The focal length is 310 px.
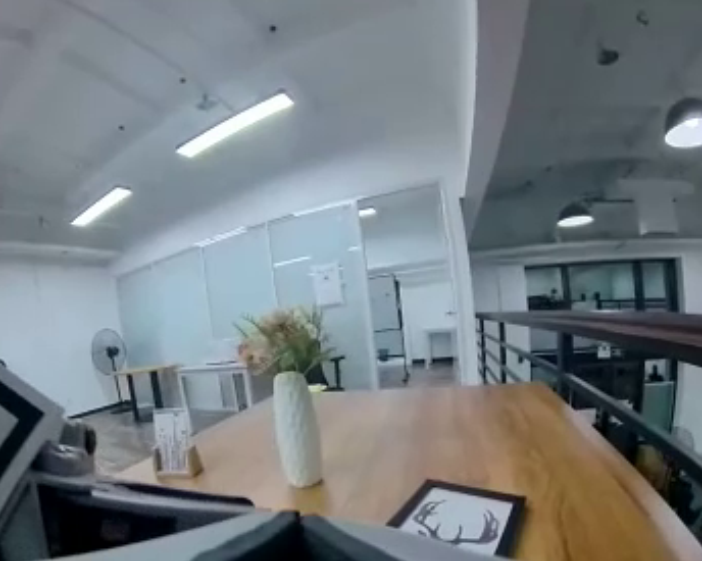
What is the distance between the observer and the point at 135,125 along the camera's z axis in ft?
10.009

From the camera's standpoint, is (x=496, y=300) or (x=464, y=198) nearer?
(x=464, y=198)

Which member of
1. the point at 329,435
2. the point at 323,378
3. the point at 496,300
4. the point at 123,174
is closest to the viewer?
the point at 329,435

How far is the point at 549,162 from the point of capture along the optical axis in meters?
4.372

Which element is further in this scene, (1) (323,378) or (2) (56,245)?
(2) (56,245)

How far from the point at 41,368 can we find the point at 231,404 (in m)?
3.111

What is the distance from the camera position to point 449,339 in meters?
4.447

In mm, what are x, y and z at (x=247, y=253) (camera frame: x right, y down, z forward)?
(-1341, -386, 4006)

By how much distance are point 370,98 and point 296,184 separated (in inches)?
51.83

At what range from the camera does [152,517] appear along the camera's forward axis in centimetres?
9.4

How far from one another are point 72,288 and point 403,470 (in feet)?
19.321

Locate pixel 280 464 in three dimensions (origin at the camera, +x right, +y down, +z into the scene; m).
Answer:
(-0.137, 0.372, 0.543)

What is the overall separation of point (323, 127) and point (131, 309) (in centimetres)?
417.0

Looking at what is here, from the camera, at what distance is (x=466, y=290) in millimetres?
3253

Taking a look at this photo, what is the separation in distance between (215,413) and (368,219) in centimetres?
341.0

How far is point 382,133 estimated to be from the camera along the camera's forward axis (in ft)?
11.983

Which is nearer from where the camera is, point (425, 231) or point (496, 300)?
point (425, 231)

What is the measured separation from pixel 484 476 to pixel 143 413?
4954 millimetres

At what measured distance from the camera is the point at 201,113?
10.302 ft

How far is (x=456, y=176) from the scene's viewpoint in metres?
3.398

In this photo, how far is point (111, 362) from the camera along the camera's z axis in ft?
13.357

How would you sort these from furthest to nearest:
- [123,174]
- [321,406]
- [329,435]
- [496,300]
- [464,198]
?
[496,300] > [123,174] > [464,198] > [321,406] > [329,435]

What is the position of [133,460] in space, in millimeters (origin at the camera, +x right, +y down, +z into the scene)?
(-2003, 1586, 2071)
